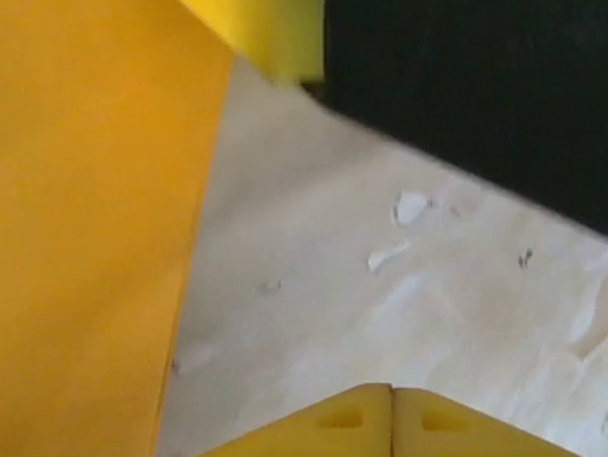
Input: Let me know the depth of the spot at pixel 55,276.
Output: I'd estimate 3.6 inches.
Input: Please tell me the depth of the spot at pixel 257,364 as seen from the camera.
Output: Close to 4.6 inches.
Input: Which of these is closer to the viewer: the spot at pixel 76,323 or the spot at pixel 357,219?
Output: The spot at pixel 76,323 is nearer the lens.
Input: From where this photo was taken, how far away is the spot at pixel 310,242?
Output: About 4.6 inches from the camera.
